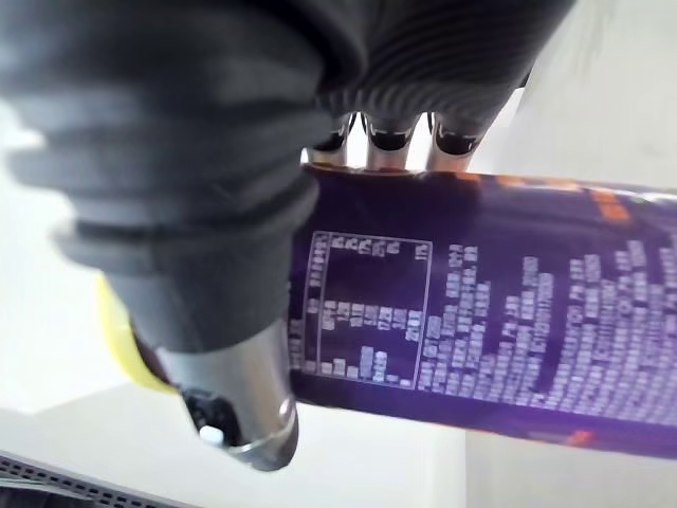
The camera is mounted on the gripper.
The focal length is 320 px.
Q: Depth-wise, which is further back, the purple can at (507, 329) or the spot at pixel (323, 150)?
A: The spot at pixel (323, 150)
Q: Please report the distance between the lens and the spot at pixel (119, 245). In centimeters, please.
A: 5 cm
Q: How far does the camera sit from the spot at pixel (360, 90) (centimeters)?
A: 6 cm
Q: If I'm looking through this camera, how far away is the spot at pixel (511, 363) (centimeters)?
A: 8 cm
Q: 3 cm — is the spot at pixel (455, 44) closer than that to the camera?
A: No
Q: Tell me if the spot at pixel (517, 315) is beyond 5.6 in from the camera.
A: No
